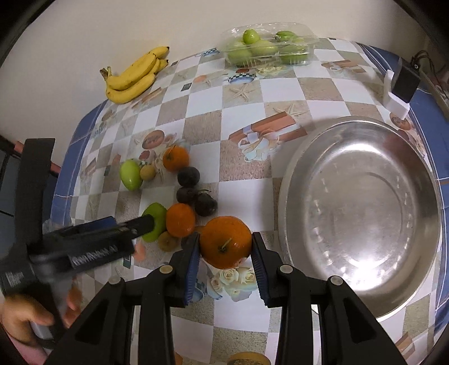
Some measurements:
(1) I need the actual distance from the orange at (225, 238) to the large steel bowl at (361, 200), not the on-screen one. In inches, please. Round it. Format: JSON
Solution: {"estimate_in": 7}
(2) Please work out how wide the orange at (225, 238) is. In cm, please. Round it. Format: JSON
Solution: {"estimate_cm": 3}
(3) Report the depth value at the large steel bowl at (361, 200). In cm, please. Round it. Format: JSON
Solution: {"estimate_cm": 15}
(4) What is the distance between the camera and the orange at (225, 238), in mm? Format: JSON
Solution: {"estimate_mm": 103}
